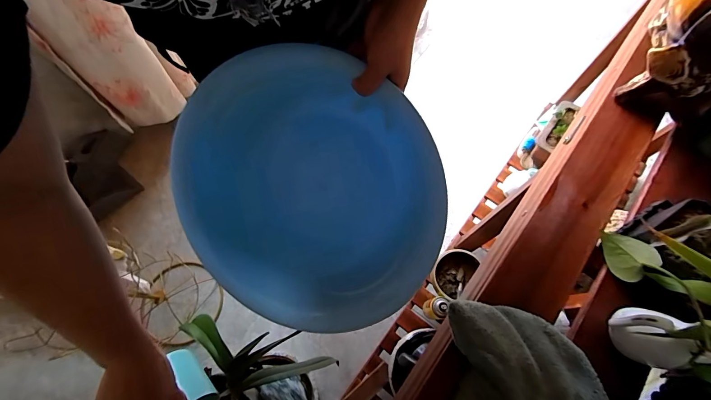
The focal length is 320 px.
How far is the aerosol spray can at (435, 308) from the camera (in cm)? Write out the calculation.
Edges: (422, 308), (448, 308)
Actual size ≈ 7.7 cm
Size in the image = 448 - 422 = 26 px
Distance from the camera = focal length × actual size / size in the image = 320 × 7.7 / 26 = 94.8 cm
